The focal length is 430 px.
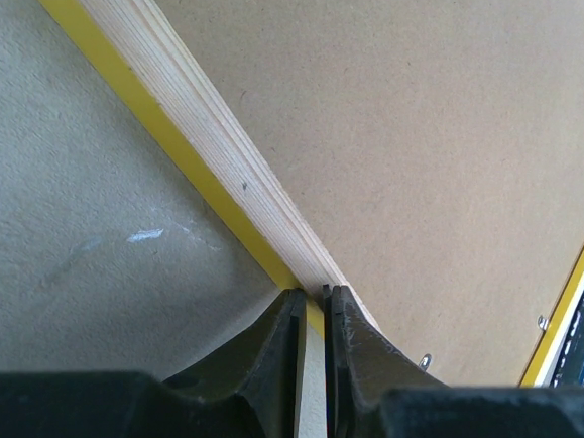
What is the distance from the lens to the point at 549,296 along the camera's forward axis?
0.988ft

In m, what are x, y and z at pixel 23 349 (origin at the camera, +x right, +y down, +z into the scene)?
(-0.065, 0.032, 0.112)

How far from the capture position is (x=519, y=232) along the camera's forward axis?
259mm

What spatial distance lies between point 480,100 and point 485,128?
0.01m

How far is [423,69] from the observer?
0.18m

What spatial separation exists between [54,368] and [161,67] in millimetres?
81

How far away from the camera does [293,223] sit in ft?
0.44

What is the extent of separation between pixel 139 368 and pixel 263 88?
9.3 centimetres

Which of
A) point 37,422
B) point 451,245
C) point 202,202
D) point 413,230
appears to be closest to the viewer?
point 37,422

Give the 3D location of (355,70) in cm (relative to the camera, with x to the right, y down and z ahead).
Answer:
(2.4, -5.6, 16.1)

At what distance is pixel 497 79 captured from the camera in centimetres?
22.2

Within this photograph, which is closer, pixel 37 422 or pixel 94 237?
pixel 37 422

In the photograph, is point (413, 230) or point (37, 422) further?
point (413, 230)

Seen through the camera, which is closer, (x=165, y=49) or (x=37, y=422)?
(x=37, y=422)

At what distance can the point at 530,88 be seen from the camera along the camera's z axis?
0.803 ft

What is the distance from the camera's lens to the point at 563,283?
12.52 inches

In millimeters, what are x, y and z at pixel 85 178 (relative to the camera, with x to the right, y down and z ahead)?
(-52, -10, 115)

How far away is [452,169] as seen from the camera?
207 millimetres

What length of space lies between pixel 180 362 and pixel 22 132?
77 millimetres

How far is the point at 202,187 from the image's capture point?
0.423 ft

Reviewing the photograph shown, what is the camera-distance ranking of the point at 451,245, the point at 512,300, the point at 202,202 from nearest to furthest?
the point at 202,202, the point at 451,245, the point at 512,300

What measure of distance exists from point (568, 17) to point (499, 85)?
98mm

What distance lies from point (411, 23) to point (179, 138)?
0.12 meters
